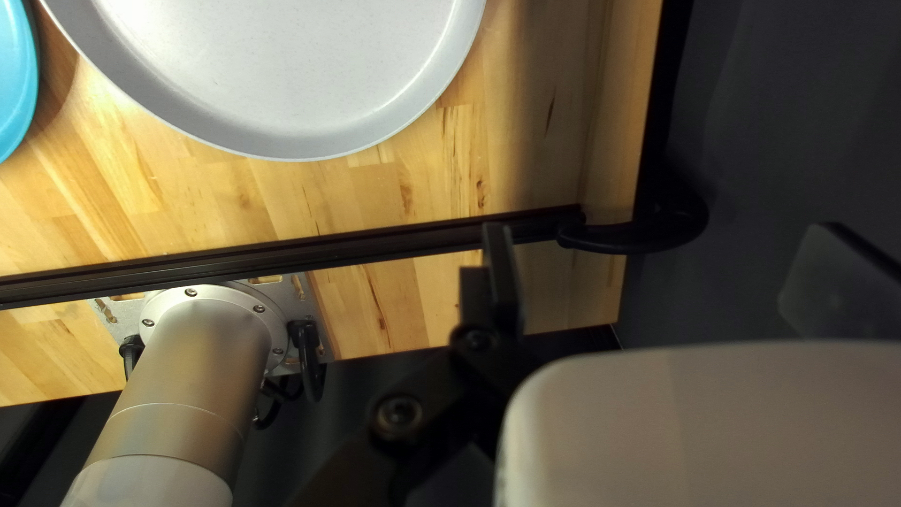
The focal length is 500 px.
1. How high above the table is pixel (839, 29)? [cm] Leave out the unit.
4.5
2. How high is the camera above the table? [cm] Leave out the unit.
34.0
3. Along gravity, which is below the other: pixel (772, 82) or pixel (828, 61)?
pixel (772, 82)
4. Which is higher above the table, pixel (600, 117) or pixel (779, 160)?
pixel (779, 160)
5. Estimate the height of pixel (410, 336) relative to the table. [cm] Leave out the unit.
0.0
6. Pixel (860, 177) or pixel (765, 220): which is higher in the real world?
pixel (860, 177)
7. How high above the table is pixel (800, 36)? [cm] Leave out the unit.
2.4
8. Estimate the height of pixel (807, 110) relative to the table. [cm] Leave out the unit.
4.6
